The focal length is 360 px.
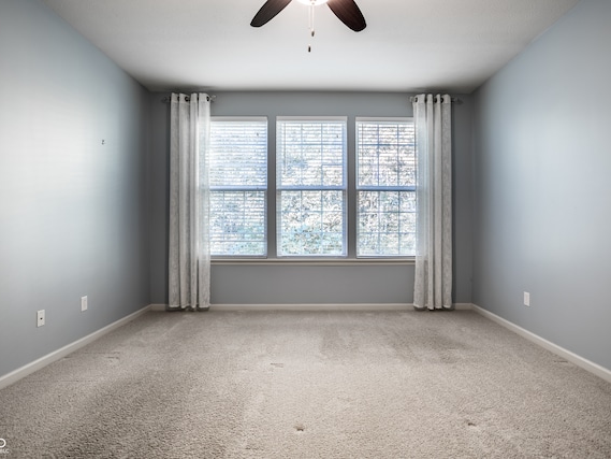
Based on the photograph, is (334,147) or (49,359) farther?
(334,147)

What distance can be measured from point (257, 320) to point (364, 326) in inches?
45.4

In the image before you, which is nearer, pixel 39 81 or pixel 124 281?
pixel 39 81

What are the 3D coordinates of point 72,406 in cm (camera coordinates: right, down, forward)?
(-130, 99, 205)

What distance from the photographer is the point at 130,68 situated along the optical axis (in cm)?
381

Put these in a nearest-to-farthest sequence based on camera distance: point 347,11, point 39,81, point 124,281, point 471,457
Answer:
1. point 471,457
2. point 347,11
3. point 39,81
4. point 124,281

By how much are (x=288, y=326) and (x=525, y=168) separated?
8.99 feet

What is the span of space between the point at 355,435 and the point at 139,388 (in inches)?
54.9

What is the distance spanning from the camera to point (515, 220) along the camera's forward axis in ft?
11.2

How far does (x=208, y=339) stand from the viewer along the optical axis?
3.29m

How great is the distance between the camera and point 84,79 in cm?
318

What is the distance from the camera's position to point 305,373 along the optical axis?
2472 millimetres

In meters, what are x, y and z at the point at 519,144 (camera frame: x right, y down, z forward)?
(2.05, -0.81, 3.35)

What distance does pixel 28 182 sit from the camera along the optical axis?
2.54m

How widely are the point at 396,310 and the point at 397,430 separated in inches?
104

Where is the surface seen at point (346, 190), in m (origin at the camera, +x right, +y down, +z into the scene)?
(0.51, -0.47, 4.38)

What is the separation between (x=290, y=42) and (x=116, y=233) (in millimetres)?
2520

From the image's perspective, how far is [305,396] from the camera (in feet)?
7.00

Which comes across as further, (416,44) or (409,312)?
(409,312)

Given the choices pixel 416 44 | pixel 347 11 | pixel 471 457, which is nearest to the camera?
pixel 471 457

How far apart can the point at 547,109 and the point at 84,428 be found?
12.7 ft

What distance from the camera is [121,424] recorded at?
186 cm

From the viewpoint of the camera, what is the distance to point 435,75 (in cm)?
387
